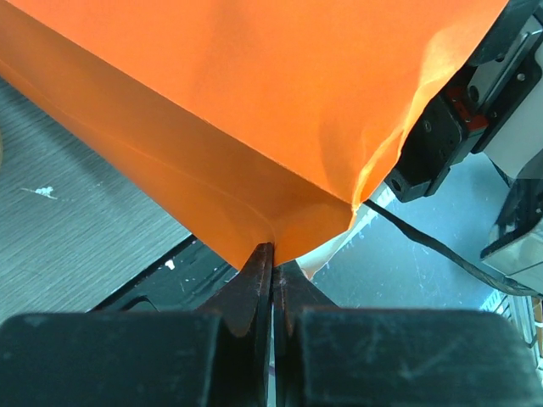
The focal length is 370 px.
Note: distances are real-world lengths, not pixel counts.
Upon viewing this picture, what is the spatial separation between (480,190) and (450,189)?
89mm

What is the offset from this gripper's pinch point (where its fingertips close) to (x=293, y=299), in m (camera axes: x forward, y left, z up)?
(-0.064, -0.005, -0.004)

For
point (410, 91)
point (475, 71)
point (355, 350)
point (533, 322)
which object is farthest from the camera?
point (533, 322)

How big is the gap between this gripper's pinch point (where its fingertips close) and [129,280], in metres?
0.216

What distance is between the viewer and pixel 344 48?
10.7cm

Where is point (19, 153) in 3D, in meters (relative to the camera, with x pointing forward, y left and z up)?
(0.263, 0.181, 0.036)

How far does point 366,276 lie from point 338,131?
407mm

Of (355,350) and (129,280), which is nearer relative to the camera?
(355,350)

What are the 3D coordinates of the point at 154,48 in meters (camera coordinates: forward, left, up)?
(0.120, 0.038, 0.050)

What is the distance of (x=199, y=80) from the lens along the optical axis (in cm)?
11.7

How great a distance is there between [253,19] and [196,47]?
2.0 cm

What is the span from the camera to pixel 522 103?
123 mm

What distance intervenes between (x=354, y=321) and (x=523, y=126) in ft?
0.422

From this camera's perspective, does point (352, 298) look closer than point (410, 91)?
No

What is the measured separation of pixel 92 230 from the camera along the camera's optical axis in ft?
0.976

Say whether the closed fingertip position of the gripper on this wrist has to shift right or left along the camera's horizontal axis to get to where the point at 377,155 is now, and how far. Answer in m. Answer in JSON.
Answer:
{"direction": "right", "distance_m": 0.031}

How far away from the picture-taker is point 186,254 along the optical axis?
1.125ft

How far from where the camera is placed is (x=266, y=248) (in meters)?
0.132

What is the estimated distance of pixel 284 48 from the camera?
11.1 centimetres

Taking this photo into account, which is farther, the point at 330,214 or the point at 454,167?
the point at 454,167

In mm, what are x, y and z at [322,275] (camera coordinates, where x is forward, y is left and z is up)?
(440, -62, -87)

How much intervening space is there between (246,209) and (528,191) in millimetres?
93

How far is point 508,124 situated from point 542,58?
27 millimetres

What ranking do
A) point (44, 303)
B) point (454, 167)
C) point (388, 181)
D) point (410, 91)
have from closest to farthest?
1. point (410, 91)
2. point (388, 181)
3. point (44, 303)
4. point (454, 167)

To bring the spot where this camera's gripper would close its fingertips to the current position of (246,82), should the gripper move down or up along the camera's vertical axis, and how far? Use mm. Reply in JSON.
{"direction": "up", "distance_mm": 56}

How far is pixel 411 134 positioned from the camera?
172 millimetres

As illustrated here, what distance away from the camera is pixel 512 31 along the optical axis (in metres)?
0.099
